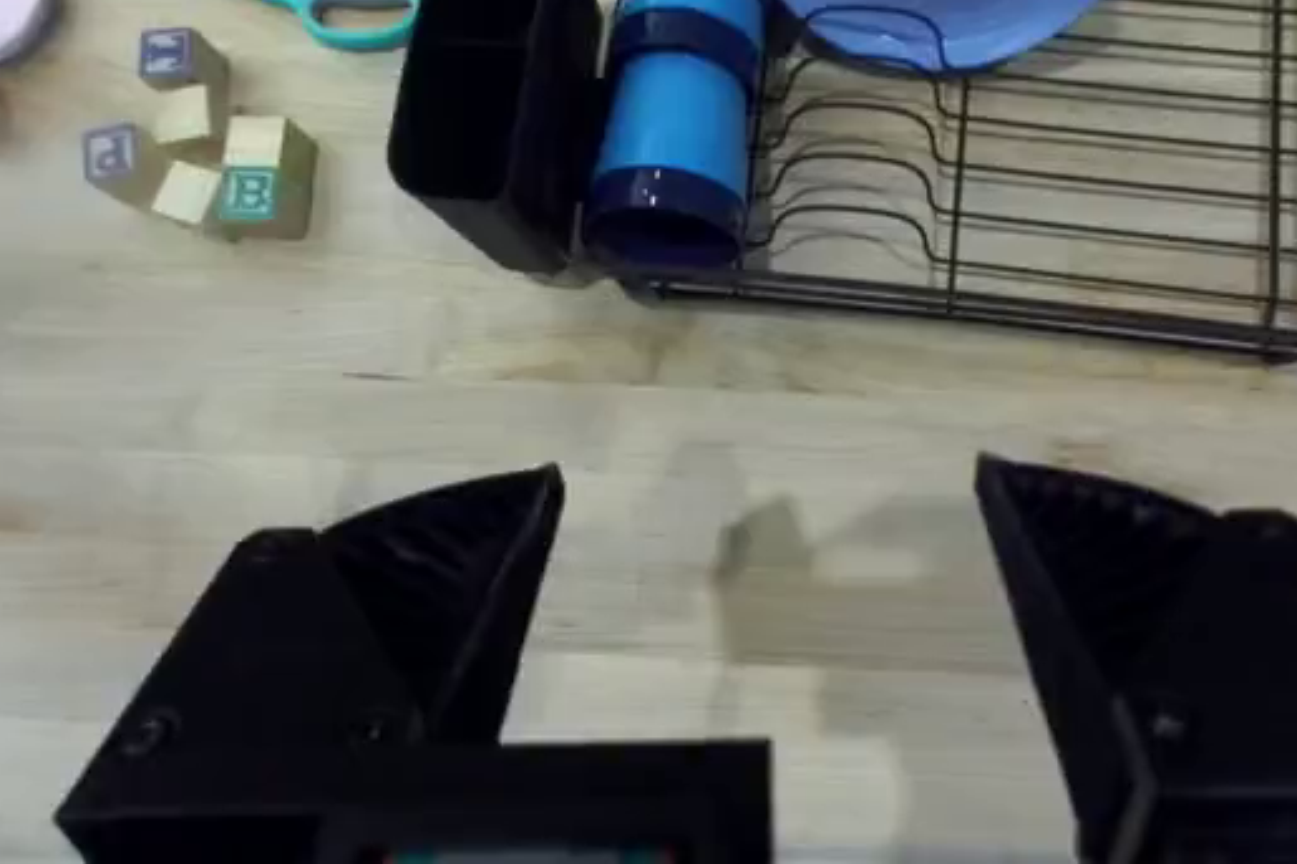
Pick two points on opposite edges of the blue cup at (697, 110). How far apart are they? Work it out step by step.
Physical size ~ 6.3 cm
Opposite edges: (612, 98), (747, 118)
Size in the image = sqrt((747 - 612)**2 + (118 - 98)**2) = 136 px
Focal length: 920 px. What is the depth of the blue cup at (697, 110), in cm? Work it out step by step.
Depth = focal length * physical size / size in the image = 920 * 6.3 / 136 = 42.6 cm
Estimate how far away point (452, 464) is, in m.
0.481
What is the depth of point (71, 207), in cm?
52.1
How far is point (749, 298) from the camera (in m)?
0.493
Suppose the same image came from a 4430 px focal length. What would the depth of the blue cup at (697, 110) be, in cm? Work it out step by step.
Depth = focal length * physical size / size in the image = 4430 * 6.3 / 136 = 205.2 cm
